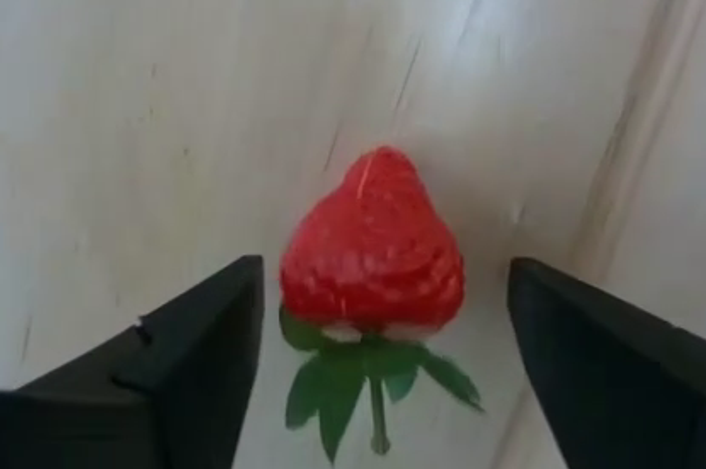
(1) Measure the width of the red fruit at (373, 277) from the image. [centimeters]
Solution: about 2.8 cm
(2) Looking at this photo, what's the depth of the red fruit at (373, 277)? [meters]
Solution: about 0.086 m
